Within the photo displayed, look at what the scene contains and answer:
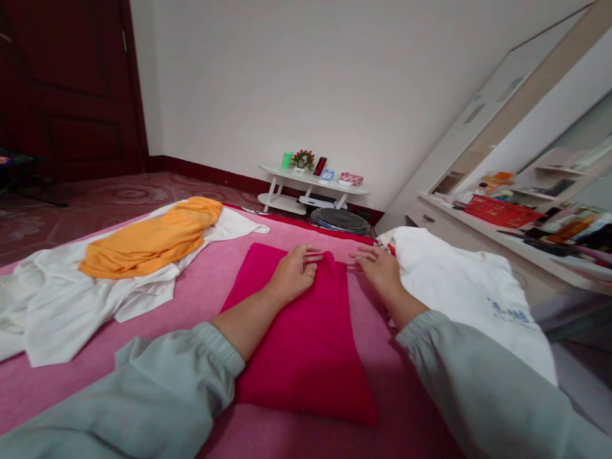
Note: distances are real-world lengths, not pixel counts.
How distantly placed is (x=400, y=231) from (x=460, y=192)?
1.12 meters

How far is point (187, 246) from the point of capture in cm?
35.7

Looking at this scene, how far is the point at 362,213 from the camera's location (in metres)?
2.16

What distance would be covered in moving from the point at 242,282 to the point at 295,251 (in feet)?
0.37

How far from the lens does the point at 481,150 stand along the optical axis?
46.92 inches

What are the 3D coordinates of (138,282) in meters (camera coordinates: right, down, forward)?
(-0.236, 0.099, 0.262)

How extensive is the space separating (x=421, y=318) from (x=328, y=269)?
170 mm

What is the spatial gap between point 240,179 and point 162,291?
7.645ft

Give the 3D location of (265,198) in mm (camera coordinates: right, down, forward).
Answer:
(-393, -390, 1863)

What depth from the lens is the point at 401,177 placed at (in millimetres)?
1804

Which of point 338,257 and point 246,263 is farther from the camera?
point 338,257

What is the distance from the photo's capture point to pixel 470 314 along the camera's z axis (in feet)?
1.13

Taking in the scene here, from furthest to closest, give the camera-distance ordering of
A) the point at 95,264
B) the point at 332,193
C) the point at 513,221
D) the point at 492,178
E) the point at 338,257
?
the point at 332,193
the point at 492,178
the point at 513,221
the point at 338,257
the point at 95,264

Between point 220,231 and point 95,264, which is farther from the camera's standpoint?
point 220,231

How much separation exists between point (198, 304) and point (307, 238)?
1.068 ft

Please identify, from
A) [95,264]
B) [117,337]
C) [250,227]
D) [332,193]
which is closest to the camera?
[117,337]

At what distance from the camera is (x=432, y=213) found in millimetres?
1046

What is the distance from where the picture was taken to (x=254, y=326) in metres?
0.22

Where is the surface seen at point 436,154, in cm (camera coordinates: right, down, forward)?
(100.5, -77.2, 157.0)

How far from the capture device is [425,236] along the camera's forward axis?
0.50m

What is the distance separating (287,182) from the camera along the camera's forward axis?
2030 mm

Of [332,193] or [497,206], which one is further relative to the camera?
[332,193]

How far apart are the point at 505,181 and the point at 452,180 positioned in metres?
0.23
